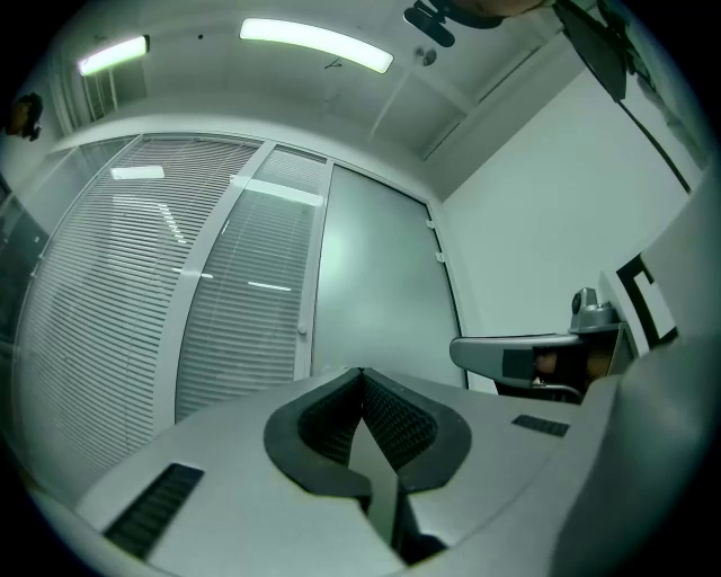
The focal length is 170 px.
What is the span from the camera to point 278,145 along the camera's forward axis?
0.869 m

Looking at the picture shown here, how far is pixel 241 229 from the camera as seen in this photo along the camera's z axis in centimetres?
59.1

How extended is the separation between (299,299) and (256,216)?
416 millimetres

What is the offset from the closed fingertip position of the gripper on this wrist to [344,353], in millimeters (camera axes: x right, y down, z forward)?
(-66, 192, 496)

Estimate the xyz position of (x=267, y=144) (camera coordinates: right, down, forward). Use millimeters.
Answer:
(-595, -921, 826)

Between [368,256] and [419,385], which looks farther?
[368,256]

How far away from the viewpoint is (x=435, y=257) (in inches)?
43.00

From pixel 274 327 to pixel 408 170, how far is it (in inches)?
71.43

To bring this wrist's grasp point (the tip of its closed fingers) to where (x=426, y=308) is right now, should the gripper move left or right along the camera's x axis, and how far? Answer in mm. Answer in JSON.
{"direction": "right", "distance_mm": 348}

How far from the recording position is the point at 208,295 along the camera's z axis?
18.09 inches

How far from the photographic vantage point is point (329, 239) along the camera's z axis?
770 millimetres

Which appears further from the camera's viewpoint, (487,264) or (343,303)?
(487,264)

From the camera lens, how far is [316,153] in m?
0.964

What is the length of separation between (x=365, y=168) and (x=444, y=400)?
1.432m

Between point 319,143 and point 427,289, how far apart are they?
4.278 feet

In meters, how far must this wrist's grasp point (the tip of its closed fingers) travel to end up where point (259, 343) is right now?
0.514

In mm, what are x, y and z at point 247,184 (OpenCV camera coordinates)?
(-553, -507, 672)

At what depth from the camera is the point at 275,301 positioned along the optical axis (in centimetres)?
55.7

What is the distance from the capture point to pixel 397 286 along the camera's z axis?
0.839 m

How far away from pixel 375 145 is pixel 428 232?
1137mm

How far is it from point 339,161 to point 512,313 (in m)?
1.522

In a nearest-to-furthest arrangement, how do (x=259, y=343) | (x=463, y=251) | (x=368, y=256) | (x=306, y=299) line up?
1. (x=259, y=343)
2. (x=306, y=299)
3. (x=368, y=256)
4. (x=463, y=251)

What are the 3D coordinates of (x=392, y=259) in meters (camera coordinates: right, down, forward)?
(0.176, -0.148, 0.898)

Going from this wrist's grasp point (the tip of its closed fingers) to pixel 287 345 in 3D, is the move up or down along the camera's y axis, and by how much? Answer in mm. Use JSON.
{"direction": "down", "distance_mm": 139}

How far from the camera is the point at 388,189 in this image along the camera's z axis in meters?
1.175

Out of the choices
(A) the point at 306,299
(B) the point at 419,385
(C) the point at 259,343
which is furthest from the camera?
(A) the point at 306,299

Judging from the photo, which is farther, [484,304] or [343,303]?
[484,304]
